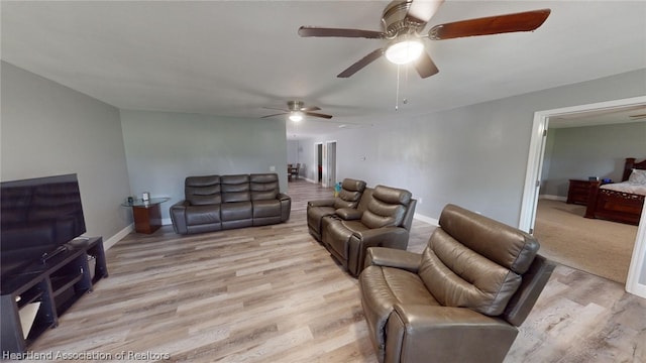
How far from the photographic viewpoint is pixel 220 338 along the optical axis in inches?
65.9

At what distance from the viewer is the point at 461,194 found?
3900mm

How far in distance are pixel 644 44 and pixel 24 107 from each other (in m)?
5.34

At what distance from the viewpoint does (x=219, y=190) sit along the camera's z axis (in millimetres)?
4297

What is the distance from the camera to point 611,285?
2322 mm

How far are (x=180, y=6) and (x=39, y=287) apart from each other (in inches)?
92.1

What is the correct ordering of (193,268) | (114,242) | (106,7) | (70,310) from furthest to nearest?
(114,242) → (193,268) → (70,310) → (106,7)

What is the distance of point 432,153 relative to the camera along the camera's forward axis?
4.38m

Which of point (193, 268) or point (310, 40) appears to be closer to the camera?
point (310, 40)

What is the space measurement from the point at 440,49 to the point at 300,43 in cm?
116

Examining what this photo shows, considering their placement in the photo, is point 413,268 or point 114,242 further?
point 114,242

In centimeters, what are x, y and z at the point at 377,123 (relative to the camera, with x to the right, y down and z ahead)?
(142, -153, 575)

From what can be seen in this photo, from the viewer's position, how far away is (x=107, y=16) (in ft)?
4.42

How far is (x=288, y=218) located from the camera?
173 inches

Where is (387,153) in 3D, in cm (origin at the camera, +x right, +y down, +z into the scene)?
(163, -71, 557)

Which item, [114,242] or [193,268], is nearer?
[193,268]

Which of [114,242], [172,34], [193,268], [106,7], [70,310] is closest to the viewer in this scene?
[106,7]

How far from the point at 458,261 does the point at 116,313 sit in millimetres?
2853

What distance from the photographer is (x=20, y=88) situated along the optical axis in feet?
6.67

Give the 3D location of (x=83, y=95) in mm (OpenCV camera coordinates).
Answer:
(-3141, -1131, 2865)

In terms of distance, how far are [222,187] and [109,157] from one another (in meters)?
1.70

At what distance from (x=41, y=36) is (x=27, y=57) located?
601mm

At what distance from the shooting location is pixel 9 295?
1.42m
